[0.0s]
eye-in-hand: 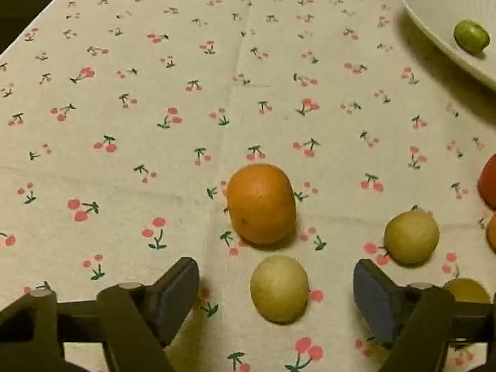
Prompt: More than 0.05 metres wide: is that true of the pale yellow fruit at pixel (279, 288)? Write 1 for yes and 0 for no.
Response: 0

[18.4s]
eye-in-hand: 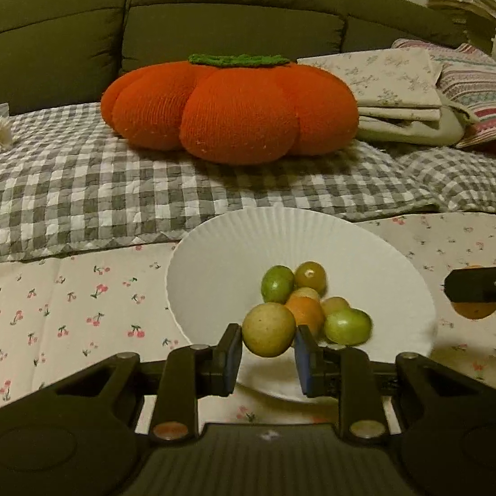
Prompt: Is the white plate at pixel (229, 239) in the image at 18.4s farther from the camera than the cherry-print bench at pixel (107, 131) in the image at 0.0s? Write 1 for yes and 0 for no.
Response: 1

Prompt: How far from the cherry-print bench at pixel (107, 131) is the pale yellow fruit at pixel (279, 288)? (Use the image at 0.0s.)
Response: 0.136 metres.

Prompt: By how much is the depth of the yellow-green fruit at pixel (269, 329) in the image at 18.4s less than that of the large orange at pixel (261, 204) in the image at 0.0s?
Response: 0.034 metres.

